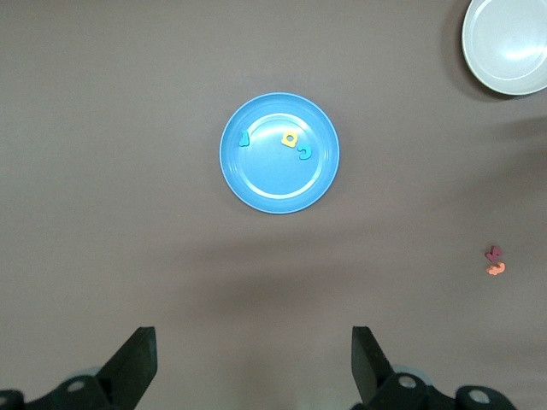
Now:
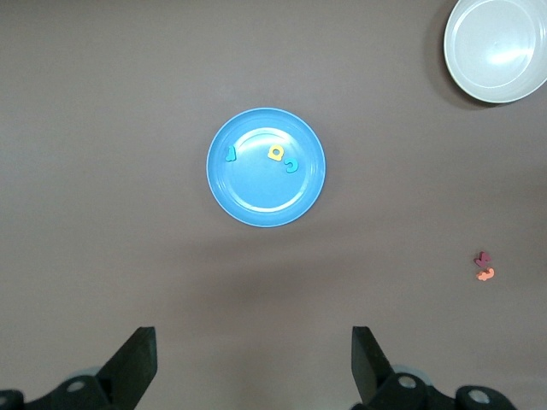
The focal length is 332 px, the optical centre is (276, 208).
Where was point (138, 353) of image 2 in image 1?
on the gripper
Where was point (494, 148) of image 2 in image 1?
[508, 141]
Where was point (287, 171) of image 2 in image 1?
[300, 157]
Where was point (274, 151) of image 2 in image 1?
[288, 137]
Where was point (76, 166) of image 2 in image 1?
[87, 146]
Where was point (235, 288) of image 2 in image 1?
[244, 275]
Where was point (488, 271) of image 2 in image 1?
[499, 265]
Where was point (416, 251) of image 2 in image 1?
[427, 243]
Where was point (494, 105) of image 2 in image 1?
[510, 97]
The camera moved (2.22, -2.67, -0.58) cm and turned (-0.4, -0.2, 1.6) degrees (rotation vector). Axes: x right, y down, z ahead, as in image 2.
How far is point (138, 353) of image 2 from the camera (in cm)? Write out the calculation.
Same point in image 1: it moves with the camera, so can't triangulate
Depth ≈ 13.0 cm
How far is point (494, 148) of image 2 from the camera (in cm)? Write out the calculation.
Same point in image 1: (508, 141)
Lens distortion: small
With the camera's turn undone = (508, 141) rotated by (0.4, 0.2, -1.6) degrees = (508, 132)
Disparity in y = 132 − 148 = -16 px
Pixels from centre = 132 − 208 = -76 px
Depth = (focal length × move down − pixels from centre × move ahead) ÷ disparity = (332 × (-2.67) − (-76) × (-0.58)) ÷ (-16) = (-886.44 − 44.08) ÷ (-16) = -930.52 ÷ (-16) = 58.2 cm
